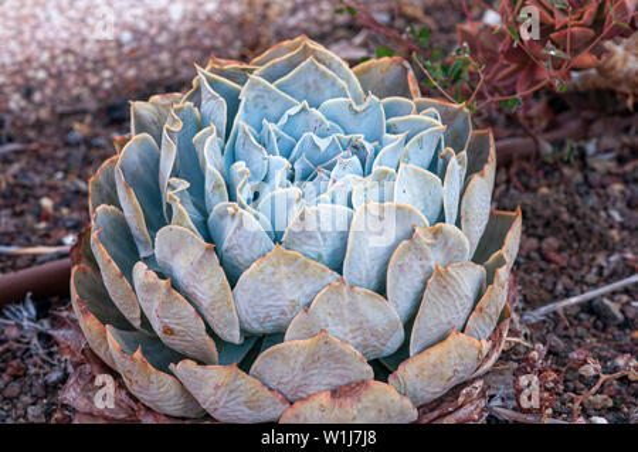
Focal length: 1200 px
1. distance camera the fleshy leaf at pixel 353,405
57.8 cm or so.
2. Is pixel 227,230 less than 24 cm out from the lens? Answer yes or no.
No
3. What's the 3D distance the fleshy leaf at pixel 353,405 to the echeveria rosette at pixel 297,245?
approx 8.3 cm
